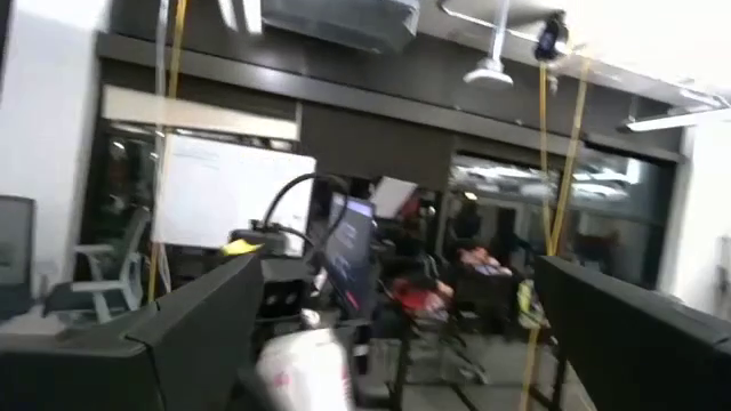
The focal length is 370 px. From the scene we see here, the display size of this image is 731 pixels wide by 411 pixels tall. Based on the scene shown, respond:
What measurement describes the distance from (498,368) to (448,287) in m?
1.38

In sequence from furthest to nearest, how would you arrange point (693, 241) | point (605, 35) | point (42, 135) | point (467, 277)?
point (693, 241) → point (605, 35) → point (42, 135) → point (467, 277)

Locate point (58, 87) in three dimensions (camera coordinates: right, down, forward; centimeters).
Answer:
(-232.5, -87.0, 271.1)

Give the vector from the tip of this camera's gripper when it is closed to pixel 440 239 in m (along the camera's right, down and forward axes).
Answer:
(0.677, 0.330, 3.668)

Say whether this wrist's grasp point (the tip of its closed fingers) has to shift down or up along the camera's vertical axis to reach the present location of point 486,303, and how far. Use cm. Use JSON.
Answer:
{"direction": "down", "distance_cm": 59.8}

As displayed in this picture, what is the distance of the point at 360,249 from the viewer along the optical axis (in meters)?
1.08

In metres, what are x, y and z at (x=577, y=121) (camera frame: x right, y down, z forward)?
(2.194, -0.894, 3.948)

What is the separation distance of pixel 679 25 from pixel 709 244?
9.935ft

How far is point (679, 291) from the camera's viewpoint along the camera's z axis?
173.37 inches

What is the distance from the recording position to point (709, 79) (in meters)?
3.41

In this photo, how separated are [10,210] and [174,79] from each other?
1.46 meters

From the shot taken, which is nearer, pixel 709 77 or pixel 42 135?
pixel 42 135

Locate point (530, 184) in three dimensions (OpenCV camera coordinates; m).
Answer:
(1.685, -0.219, 3.947)

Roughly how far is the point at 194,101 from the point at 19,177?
1327 mm

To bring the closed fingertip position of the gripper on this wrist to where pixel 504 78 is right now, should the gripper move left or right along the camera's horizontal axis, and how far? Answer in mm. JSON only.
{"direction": "right", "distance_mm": 762}

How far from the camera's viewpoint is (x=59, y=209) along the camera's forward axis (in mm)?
2756

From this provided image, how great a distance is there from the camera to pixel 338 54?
3.33 metres

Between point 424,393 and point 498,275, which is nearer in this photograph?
point 498,275

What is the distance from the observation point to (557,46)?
2.95 meters

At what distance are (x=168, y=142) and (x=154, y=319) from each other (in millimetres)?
3266

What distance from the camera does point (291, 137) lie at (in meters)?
3.34

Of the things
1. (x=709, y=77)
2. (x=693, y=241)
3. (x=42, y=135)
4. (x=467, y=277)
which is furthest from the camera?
(x=693, y=241)

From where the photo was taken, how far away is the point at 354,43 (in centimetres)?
301.9

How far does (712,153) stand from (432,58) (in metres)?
3.63

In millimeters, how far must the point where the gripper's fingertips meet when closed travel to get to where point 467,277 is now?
2291

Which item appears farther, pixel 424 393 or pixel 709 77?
pixel 709 77

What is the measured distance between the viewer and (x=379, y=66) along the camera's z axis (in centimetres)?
342.8
